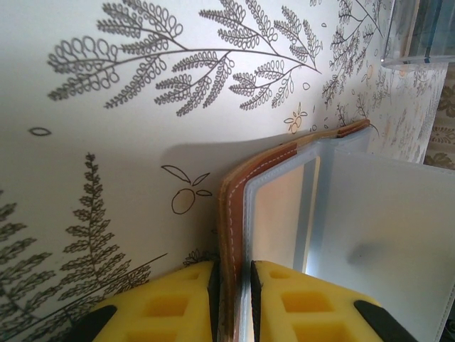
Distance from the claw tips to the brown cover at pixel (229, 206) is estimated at 3 cm.
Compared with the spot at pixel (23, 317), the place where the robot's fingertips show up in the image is higher.
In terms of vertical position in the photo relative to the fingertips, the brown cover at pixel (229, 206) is further up.
